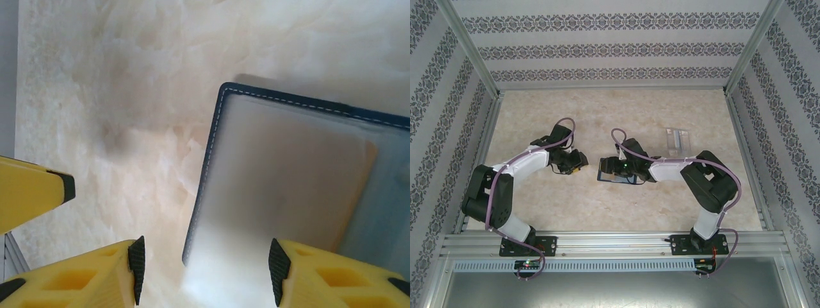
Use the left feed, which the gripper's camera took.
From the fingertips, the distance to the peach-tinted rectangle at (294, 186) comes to 5 cm.
